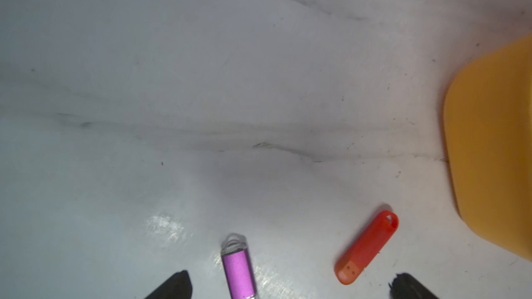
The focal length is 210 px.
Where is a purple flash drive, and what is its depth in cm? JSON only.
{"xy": [235, 253], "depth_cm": 13.9}
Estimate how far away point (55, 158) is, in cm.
11.7
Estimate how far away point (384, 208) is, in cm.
16.7
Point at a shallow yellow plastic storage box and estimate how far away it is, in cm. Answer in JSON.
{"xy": [522, 100], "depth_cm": 10.8}
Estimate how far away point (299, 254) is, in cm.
15.4
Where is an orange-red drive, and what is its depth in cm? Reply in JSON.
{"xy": [366, 247], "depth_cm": 15.8}
